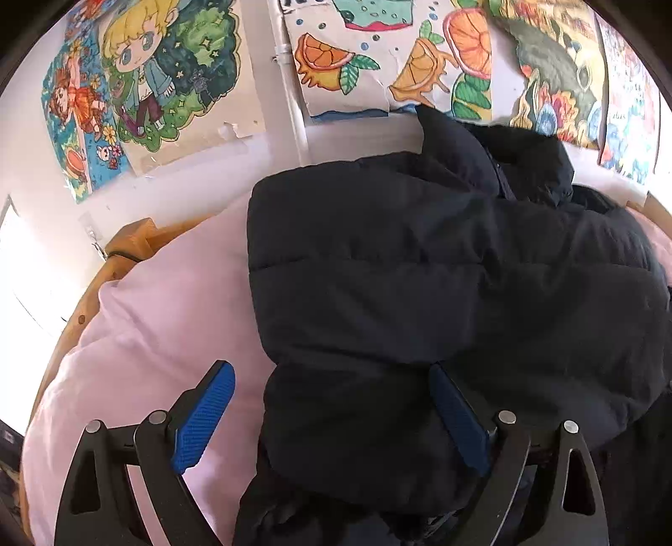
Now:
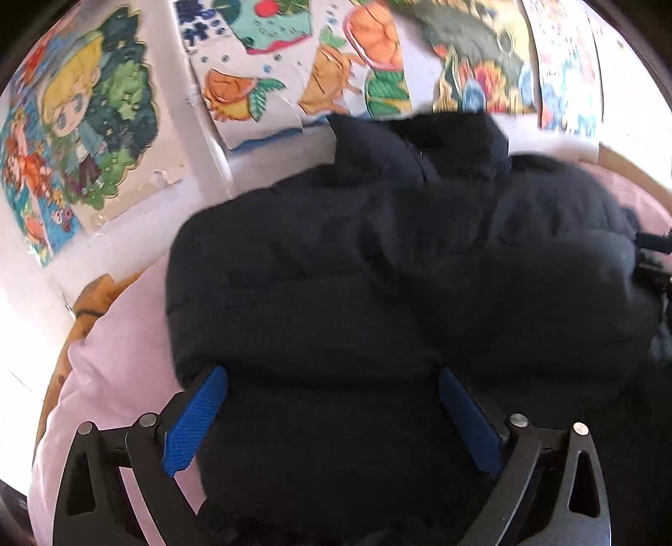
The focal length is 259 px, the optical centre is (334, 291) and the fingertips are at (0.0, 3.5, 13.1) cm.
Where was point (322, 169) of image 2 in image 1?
[408, 157]
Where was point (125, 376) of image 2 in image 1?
[176, 327]
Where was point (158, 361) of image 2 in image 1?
[225, 317]
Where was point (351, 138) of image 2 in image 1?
[440, 133]
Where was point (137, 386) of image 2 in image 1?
[192, 341]
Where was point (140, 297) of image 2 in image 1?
[206, 248]
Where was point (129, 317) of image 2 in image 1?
[189, 266]
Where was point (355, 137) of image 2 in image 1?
[445, 134]
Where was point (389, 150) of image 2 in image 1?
[473, 155]
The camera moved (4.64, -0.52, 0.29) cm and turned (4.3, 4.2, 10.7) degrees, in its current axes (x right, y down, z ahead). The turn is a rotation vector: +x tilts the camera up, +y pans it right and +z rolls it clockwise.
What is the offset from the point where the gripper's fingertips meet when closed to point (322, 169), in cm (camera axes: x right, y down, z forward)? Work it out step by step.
In image 1: (408, 157)
Lens distortion: too large to triangulate
Depth by eye ≈ 25.8 cm
Right of the camera ≈ -1.3 cm
Down from the camera ≈ -13.3 cm
From the fingertips = (right, down, depth) - fingertips = (-1.3, -13.3, 25.8) - (0.0, 3.5, 13.1) = (-1.3, -16.8, 12.7) cm
Between the fingers? no
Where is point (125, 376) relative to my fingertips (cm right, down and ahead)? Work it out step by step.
In image 1: (176, 327)
Lens distortion: too large to triangulate
Depth by eye ≈ 16.0 cm
Right of the camera ≈ -18.0 cm
Down from the camera ≈ 7.3 cm
From the fingertips = (right, down, depth) - fingertips = (-18.0, 7.3, 16.0) - (0.0, 3.5, 13.1) = (-18.0, 3.8, 2.9) cm
Between the fingers? no
